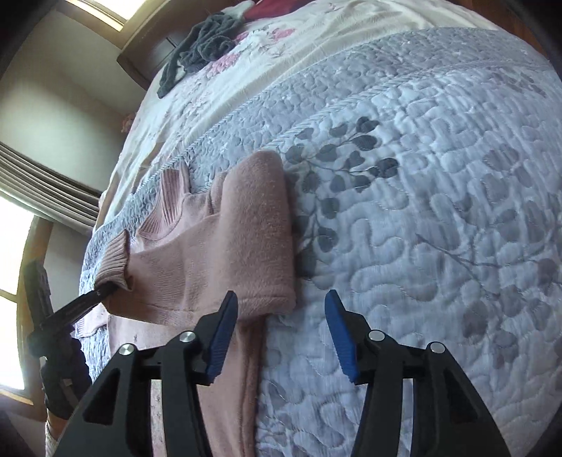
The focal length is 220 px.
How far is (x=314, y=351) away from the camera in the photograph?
140 mm

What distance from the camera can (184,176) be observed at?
14.92 inches

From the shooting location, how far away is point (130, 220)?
469mm

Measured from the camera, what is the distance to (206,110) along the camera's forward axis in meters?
0.461

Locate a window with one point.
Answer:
[13, 281]

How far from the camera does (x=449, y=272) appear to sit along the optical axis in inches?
4.10

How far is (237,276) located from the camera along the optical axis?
0.538 feet

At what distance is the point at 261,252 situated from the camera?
166 mm

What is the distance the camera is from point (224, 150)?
33.0cm

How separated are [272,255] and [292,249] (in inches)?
1.09

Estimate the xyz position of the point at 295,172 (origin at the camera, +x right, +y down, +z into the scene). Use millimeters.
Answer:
(14, -70, 215)

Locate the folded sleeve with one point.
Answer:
(245, 246)

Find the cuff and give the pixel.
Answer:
(114, 260)

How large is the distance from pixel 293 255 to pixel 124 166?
36.09 inches

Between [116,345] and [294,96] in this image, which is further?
[116,345]

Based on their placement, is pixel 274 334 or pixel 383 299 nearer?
pixel 383 299

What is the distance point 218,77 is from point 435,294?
751mm

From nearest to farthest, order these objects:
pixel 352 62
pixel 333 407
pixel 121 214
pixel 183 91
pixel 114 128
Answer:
1. pixel 333 407
2. pixel 352 62
3. pixel 121 214
4. pixel 183 91
5. pixel 114 128

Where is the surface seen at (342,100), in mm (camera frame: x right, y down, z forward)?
(71, -160, 204)

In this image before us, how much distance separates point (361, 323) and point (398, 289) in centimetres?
5.5
